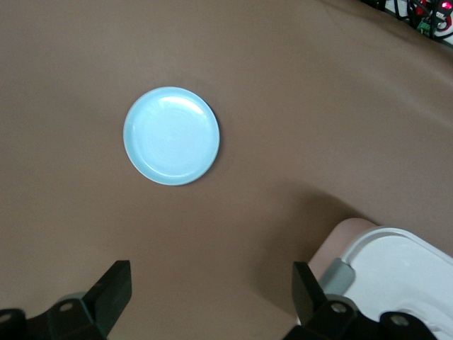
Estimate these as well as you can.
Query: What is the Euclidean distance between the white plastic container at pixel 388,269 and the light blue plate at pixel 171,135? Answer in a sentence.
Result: I get 425 millimeters.
